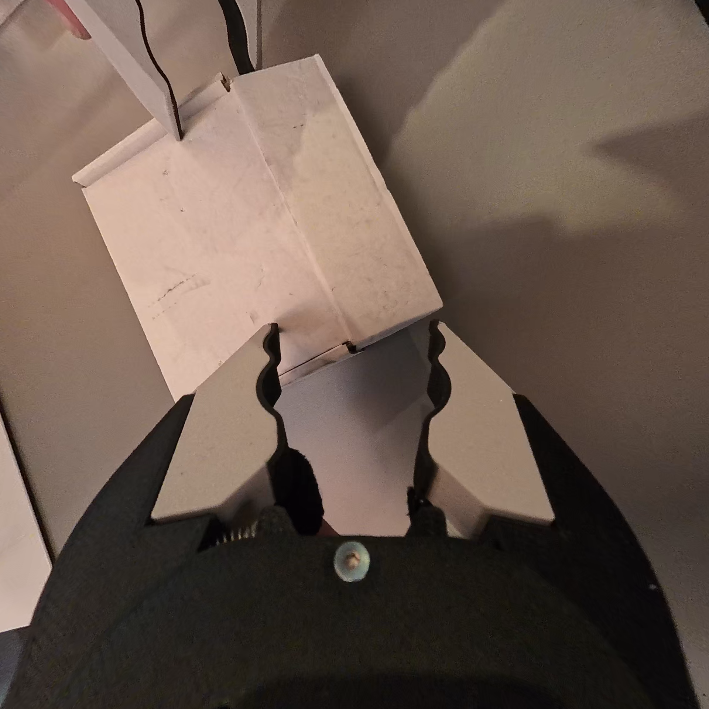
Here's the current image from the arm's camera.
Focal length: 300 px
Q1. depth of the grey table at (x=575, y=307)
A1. 0.173 meters

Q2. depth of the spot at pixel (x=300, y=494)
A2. 0.204 meters

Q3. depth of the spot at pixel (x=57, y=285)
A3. 0.238 meters

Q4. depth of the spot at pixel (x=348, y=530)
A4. 0.203 meters

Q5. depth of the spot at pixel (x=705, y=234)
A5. 0.160 meters

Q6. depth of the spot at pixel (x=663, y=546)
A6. 0.169 meters

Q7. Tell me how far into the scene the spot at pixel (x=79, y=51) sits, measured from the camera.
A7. 0.226 meters

